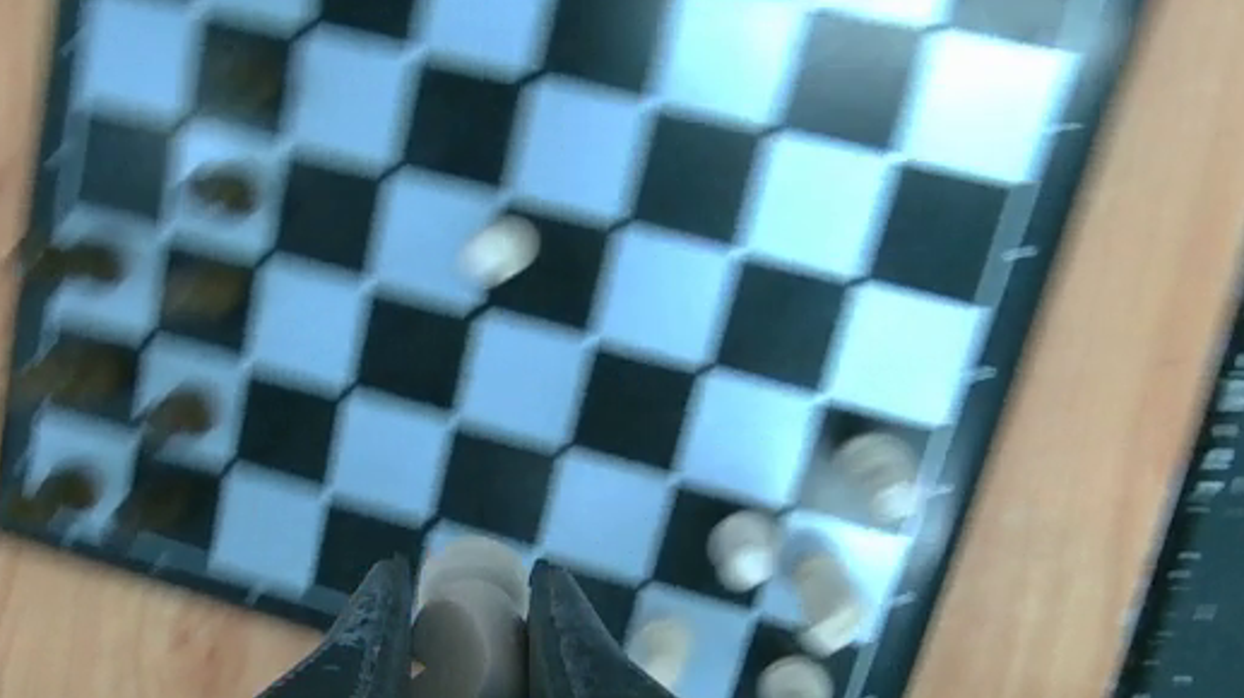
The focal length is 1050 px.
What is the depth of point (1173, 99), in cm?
26.1
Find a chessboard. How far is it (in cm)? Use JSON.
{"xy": [559, 174], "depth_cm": 27.7}
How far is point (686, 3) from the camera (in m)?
0.26
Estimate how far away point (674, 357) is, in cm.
28.1
